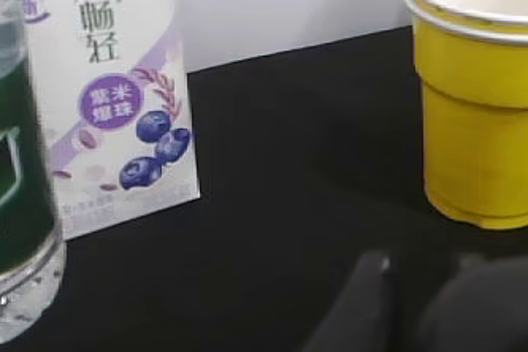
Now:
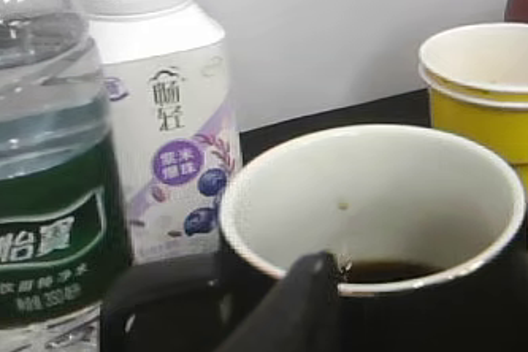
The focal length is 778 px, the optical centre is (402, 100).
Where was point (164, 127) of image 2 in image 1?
[94, 58]
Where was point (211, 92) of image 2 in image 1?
[153, 17]
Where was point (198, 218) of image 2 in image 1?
[137, 168]
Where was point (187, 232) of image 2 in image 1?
[124, 185]
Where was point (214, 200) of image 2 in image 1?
[156, 148]
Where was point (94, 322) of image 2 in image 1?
[9, 294]
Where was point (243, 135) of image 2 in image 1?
[191, 75]
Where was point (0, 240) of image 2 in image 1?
out of view
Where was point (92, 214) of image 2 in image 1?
[4, 162]
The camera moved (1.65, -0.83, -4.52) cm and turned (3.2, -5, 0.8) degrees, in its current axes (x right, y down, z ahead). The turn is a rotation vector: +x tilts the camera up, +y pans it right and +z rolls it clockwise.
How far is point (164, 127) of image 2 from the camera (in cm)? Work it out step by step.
Same point in image 1: (94, 58)
Lens distortion: small
Corrected for the turn = (94, 58) rotated by (-3.2, 5, -0.8) degrees = (170, 106)
Shift in y = 106 - 127 = -21 px
Pixels from centre = 106 - 100 = 6 px
Depth = (focal length * move down - pixels from centre * move ahead) / shift = (778 * (-0.83) - 6 * (-4.52)) / (-21) = (-645.74 - (-27.12)) / (-21) = -618.62 / (-21) = 29.5 cm
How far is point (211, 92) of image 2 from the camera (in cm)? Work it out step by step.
Same point in image 1: (153, 17)
Lens distortion: small
Corrected for the turn = (153, 17) rotated by (-3.2, 5, -0.8) degrees = (226, 65)
Shift in y = 65 - 92 = -27 px
Pixels from centre = 65 - 100 = -35 px
Depth = (focal length * move down - pixels from centre * move ahead) / shift = (778 * (-0.83) - (-35) * (-4.52)) / (-27) = (-645.74 - 158.2) / (-27) = -803.94 / (-27) = 29.8 cm
